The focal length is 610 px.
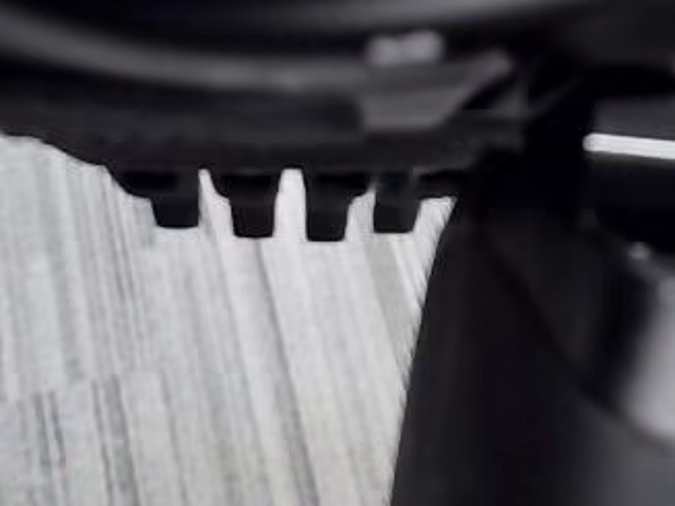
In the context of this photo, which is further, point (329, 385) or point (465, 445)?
point (329, 385)

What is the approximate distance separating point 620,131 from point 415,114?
0.048 feet

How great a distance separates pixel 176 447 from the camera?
466 millimetres

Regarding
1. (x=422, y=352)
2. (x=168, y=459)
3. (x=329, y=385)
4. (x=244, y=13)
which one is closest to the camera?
(x=244, y=13)

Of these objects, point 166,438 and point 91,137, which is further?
point 166,438

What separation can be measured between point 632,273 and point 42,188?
19.84 inches

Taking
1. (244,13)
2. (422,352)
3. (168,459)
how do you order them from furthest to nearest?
1. (168,459)
2. (422,352)
3. (244,13)

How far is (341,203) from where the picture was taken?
0.105 metres

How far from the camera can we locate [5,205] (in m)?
0.457

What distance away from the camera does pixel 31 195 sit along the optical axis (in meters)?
0.469

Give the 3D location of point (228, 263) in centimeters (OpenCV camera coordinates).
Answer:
(-9.5, 1.1, 52.5)

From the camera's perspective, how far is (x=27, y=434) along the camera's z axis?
1.386 ft

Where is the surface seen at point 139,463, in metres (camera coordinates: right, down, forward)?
(-0.149, 0.160, 0.451)

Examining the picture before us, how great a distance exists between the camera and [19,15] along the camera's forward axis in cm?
4.2

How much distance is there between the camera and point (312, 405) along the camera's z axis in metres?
0.521

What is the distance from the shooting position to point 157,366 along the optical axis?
1.565 feet

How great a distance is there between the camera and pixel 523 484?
0.050 metres

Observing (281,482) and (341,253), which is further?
(341,253)

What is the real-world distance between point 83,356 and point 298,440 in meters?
0.186

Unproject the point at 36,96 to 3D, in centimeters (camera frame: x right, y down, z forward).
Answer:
(-2.4, -1.2, 4.7)

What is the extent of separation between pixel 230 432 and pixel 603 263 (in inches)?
18.83

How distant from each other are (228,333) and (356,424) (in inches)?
5.38

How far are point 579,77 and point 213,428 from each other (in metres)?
0.477
